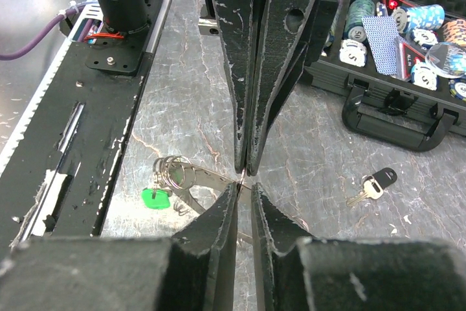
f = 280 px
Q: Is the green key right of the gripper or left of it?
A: left
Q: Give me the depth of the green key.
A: about 31.1 cm
